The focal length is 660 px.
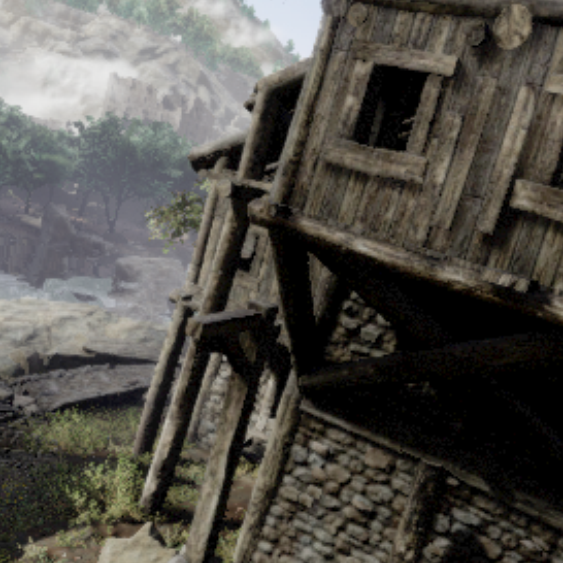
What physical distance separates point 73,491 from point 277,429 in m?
4.67

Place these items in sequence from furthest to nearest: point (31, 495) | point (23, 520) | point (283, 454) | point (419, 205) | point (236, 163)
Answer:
point (236, 163), point (31, 495), point (23, 520), point (283, 454), point (419, 205)

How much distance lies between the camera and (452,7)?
7.15 meters

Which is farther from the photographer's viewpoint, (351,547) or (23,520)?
(23,520)

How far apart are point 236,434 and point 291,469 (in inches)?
101

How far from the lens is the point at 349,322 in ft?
33.0

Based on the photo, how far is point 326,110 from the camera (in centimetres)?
799

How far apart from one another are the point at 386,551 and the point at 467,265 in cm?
506

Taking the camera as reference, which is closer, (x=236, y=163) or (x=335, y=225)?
(x=335, y=225)

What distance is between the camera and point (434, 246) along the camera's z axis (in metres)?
7.17

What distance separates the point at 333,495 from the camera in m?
10.1

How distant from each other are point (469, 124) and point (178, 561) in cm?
653

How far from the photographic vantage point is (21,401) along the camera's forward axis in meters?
19.2

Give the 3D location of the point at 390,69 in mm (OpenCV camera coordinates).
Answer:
(1324, -2492, 7737)

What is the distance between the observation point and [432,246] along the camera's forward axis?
7.18 m

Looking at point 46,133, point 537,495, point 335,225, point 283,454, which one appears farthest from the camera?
point 46,133

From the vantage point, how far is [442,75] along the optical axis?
7166mm

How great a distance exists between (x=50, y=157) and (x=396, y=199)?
60345mm

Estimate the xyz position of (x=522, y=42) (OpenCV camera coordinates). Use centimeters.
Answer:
(254, -249, 673)

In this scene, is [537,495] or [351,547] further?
[351,547]

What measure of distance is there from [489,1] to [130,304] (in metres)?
46.8

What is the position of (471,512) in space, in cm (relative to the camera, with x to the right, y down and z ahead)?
(270, 325, 896)

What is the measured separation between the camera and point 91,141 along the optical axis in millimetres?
74457
